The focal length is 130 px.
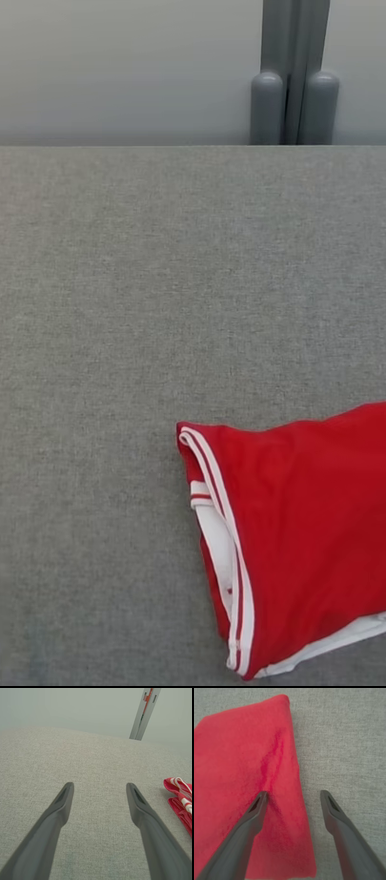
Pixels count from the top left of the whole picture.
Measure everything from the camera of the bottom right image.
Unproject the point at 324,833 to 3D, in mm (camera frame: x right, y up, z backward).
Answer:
(28, -40, -106)

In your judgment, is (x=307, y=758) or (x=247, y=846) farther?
(x=307, y=758)

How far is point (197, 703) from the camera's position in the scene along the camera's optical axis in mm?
156

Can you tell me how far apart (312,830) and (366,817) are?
0.142 ft

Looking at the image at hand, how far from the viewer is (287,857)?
0.104 metres

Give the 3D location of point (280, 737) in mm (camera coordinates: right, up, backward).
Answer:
(-8, 37, -104)

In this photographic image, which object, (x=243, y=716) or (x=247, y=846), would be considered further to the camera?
(x=243, y=716)

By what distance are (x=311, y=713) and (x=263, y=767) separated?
6.8 centimetres

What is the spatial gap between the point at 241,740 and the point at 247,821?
0.218 feet

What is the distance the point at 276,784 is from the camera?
10.5 centimetres

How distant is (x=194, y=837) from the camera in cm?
10.9

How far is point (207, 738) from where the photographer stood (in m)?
0.110

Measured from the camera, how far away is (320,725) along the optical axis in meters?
0.117

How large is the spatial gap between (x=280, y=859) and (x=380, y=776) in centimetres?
10.3

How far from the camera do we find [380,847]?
97 mm

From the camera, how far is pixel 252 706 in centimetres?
10.6

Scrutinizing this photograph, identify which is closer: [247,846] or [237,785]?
[247,846]
